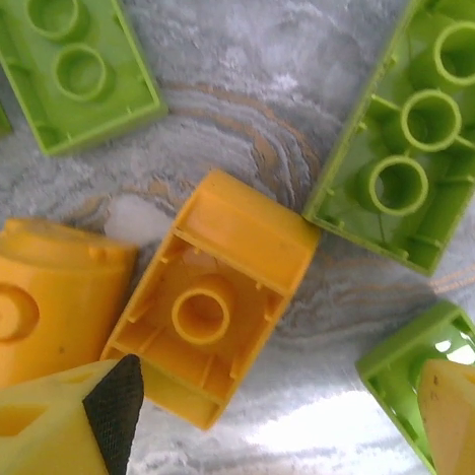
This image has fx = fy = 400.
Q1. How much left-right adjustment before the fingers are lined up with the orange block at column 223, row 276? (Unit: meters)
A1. 0.014 m to the left

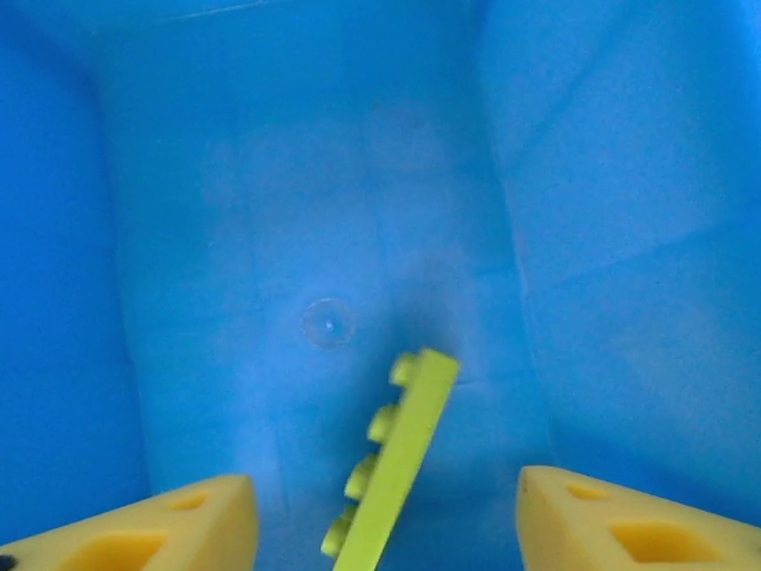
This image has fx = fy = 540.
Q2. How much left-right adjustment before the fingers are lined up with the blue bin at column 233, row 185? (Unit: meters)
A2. 0.048 m to the left

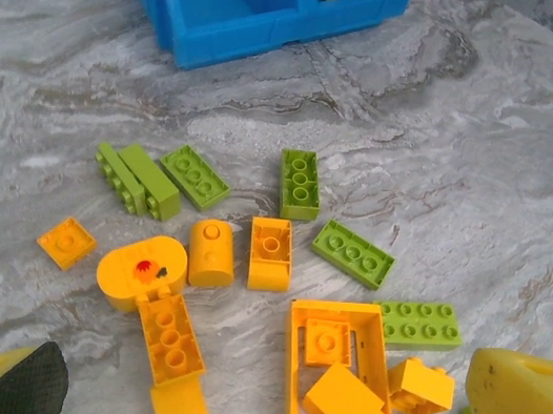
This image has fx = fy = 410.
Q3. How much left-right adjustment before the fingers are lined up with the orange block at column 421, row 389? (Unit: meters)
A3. 0.098 m to the right

